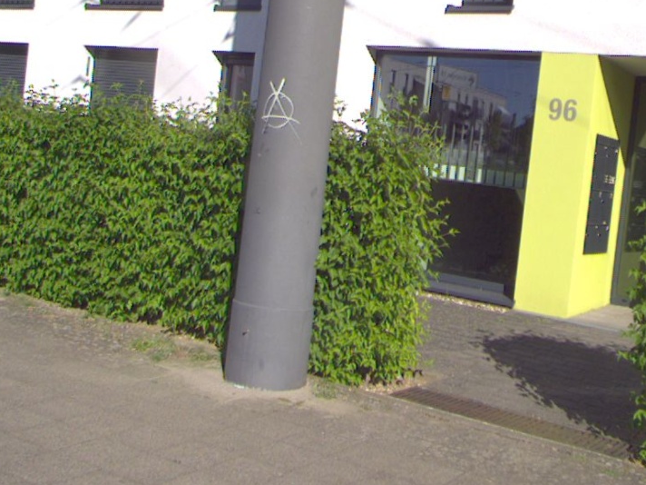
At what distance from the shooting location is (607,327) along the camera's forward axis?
8.17 m

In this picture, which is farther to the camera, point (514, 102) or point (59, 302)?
point (514, 102)

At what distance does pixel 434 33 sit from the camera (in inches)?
363

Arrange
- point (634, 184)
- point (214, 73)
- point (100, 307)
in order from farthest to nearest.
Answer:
point (214, 73) > point (634, 184) > point (100, 307)

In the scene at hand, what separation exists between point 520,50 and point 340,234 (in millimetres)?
3869

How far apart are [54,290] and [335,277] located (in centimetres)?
273

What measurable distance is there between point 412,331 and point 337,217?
0.88 m

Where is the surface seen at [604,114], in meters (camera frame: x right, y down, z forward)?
(2.77, -1.20, 8.61)

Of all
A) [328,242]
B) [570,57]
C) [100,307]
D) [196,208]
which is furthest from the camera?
[570,57]

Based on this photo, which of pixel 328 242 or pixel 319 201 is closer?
pixel 319 201

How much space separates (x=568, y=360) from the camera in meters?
6.86

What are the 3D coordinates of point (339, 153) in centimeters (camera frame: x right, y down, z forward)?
(11, -55, 580)

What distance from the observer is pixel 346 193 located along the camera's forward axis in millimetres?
5847

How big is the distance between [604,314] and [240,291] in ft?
14.4

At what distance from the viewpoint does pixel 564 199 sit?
27.8 feet

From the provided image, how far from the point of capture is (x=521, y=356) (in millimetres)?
6814

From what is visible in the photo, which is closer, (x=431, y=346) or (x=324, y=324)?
(x=324, y=324)

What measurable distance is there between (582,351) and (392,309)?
212cm

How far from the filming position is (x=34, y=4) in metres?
13.2

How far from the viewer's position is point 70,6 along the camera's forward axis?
496 inches

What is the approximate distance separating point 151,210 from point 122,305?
30.2 inches

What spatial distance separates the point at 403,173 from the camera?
573cm

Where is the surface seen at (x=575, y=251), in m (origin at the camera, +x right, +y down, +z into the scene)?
(2.42, 0.07, 8.43)
